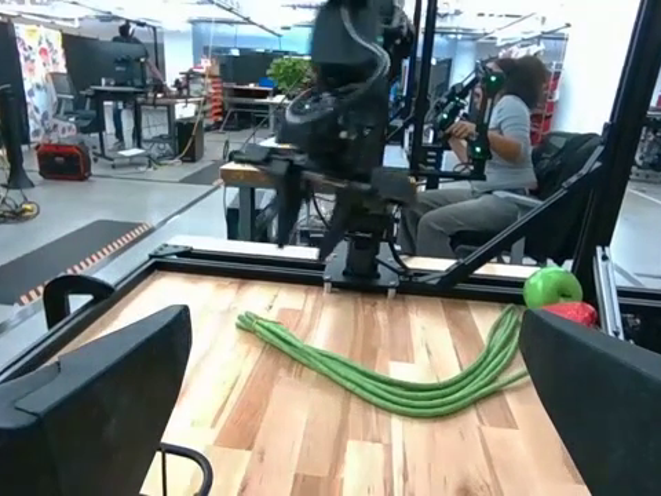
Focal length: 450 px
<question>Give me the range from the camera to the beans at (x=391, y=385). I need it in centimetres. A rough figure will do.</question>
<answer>It's roughly 50 centimetres from the lens.</answer>
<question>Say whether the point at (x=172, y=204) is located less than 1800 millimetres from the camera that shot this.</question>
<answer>no</answer>
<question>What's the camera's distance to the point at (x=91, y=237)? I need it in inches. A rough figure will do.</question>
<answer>Roughly 128 inches.</answer>
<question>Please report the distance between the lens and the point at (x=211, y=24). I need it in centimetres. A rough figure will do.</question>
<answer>Looks like 492 centimetres.</answer>
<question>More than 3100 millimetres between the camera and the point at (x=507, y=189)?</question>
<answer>no</answer>
